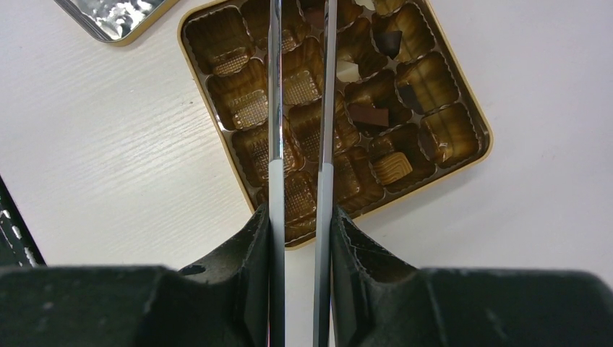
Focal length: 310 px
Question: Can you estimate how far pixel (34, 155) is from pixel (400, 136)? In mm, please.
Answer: 294

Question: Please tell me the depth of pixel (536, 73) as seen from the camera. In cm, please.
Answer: 29.5

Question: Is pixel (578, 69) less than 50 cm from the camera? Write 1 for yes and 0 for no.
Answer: 1

